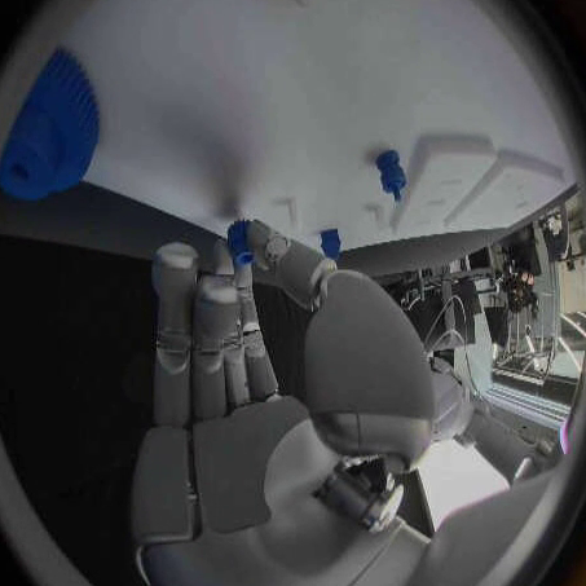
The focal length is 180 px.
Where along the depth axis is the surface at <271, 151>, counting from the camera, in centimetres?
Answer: 7.6 cm
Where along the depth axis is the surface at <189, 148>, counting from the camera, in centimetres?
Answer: 6.1 cm
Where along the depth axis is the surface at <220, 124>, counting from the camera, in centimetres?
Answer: 5.5 cm
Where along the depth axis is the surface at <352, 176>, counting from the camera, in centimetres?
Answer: 9.8 cm
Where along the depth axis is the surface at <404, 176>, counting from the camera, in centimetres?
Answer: 7.7 cm
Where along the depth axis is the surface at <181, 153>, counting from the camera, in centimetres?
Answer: 6.2 cm
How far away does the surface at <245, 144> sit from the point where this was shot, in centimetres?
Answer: 6.8 cm
